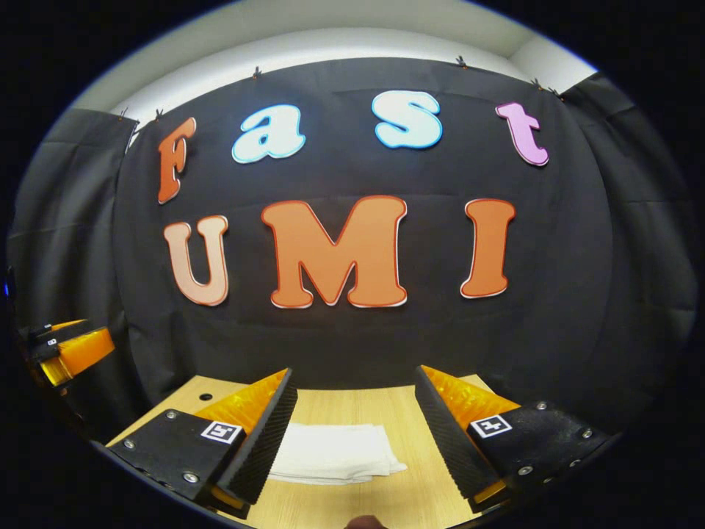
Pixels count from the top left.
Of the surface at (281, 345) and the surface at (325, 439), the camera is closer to the surface at (325, 439).
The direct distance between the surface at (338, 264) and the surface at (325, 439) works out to 53.2 cm.
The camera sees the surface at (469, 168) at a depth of 56.1 cm.
